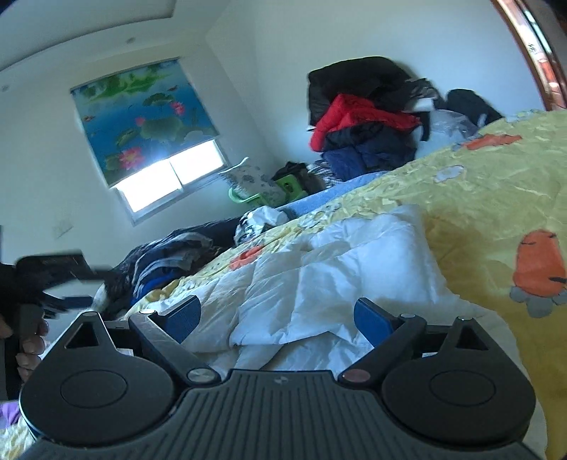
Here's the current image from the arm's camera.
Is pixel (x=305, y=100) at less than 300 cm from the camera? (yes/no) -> Yes.
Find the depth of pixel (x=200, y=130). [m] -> Roughly 2.50 m from the viewpoint.
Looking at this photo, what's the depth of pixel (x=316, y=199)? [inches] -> Maybe 30 in.
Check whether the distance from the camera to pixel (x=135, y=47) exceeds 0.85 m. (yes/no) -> Yes.
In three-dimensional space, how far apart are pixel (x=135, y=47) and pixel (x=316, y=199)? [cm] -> Roughly 299 cm.
